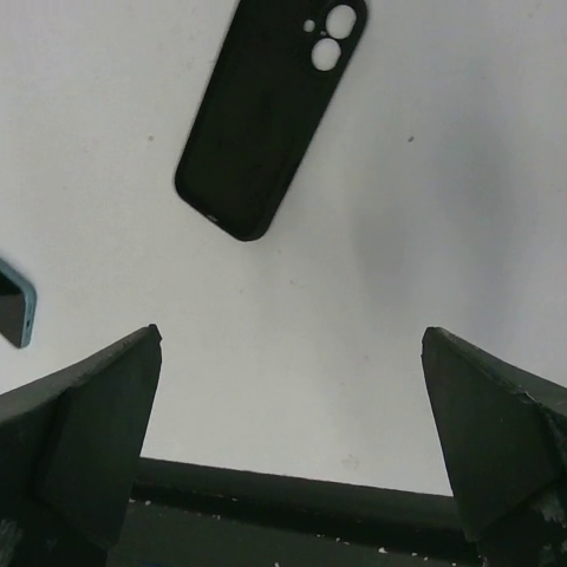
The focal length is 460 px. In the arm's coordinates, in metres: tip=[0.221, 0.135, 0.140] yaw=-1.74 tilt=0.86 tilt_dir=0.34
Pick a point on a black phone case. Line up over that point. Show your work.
Black phone case: pixel (267, 97)
Spot straight below the gripper: (405, 284)
Gap right in the image: about -0.082 m
Gap up in the image: about 0.107 m
Image right, in the arm's axes = (cos(yaw), sin(yaw)) = (cos(-1.74), sin(-1.74)) = (-0.168, -0.986)
Image up, in the arm's axes = (-sin(yaw), cos(yaw)) = (0.986, -0.168)
Move = gap right * image right + gap up * image up = -0.082 * (-0.168, -0.986) + 0.107 * (0.986, -0.168) = (0.119, 0.063) m
Goal = tip + move = (0.221, 0.135) + (0.119, 0.063) = (0.340, 0.198) m
Distance to move = sqrt(0.119^2 + 0.063^2) = 0.135 m
Lined up before moving (within 0.02 m)? 0.135 >= 0.02, so no
